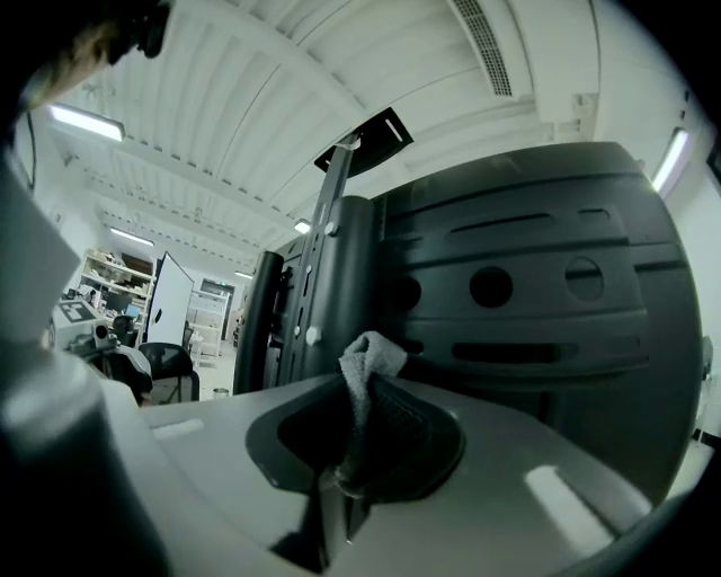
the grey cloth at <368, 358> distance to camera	10 cm.
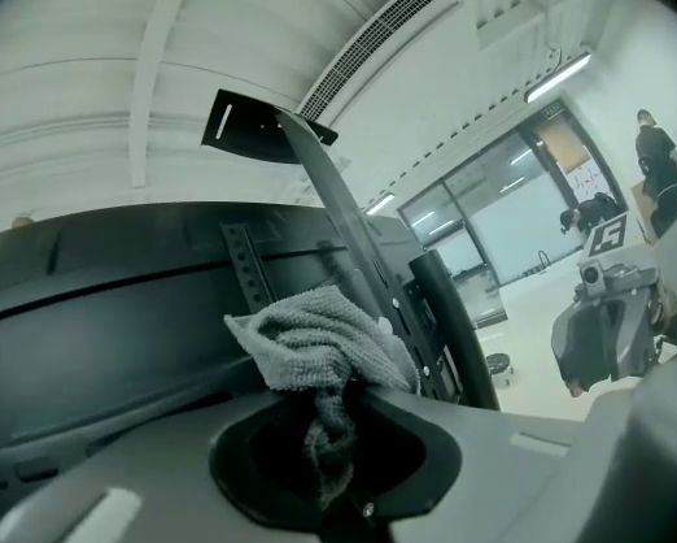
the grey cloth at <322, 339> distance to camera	10 cm.
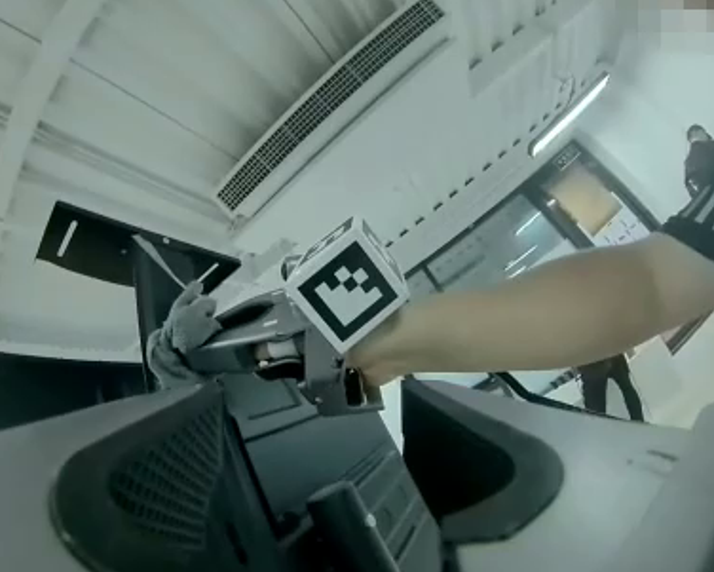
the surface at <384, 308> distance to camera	20 cm.
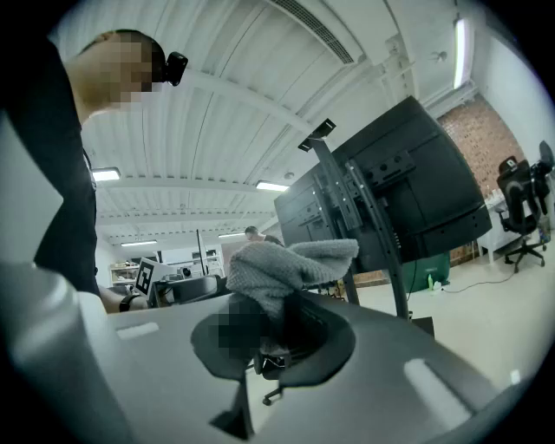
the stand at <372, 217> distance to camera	45 cm.
